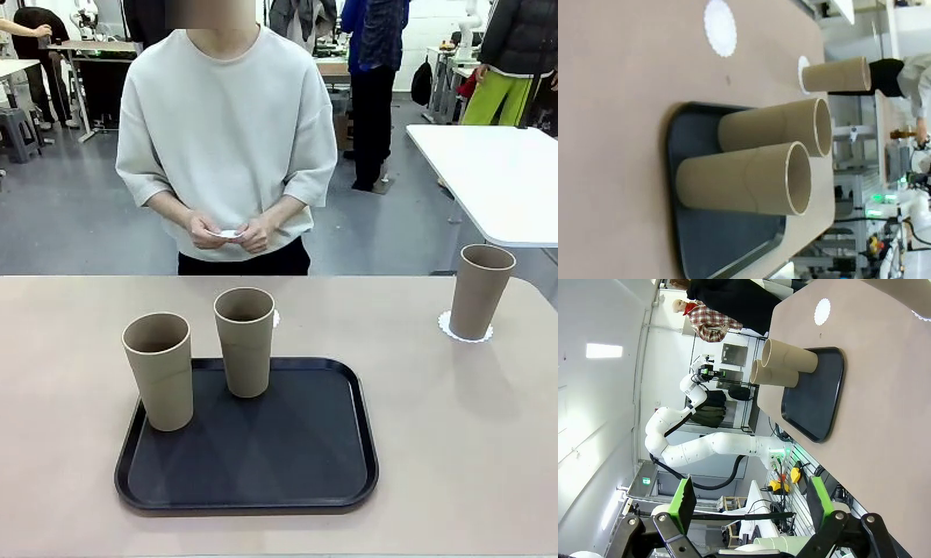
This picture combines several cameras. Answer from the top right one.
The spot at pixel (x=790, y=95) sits 0.893 meters from the camera.
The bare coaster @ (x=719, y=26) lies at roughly 0.626 meters from the camera.
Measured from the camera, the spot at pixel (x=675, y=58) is 0.525 meters away.
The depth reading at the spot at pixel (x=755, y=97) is 0.737 meters.
